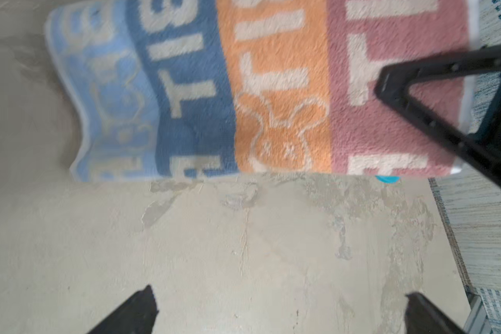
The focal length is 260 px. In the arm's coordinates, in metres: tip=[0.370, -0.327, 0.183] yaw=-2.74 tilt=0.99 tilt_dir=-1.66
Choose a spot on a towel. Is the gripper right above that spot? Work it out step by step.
Towel: at (220, 76)
Going straight down, the gripper lands at: (161, 285)
Error right in the picture ≈ -0.009 m (measured parallel to the ground, though from here the point appears right of the landing spot)
Error up in the picture ≈ 0.121 m
Picture right, in the arm's axes = (cos(yaw), sin(yaw)) = (cos(-2.74), sin(-2.74)) = (-0.920, -0.391)
Picture up, in the arm's axes = (-sin(yaw), cos(yaw)) = (0.391, -0.920)
Move = error right · picture right + error up · picture up = -0.009 · (-0.920, -0.391) + 0.121 · (0.391, -0.920) = (0.056, -0.108) m
Goal = tip + move = (0.370, -0.327) + (0.056, -0.108) = (0.426, -0.435) m
Distance to move = √(0.056² + (-0.108)²) = 0.122 m
Lined up (within 0.02 m)? 0.122 ≥ 0.02, so no
